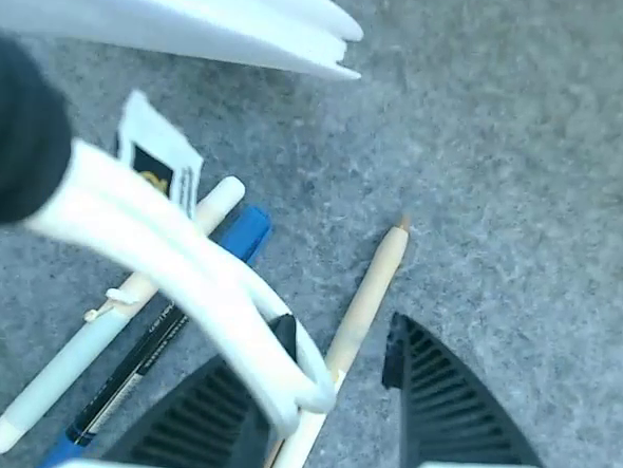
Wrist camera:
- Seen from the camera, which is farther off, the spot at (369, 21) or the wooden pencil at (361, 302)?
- The more distant is the spot at (369, 21).
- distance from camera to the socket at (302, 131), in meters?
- I can't see the socket here.
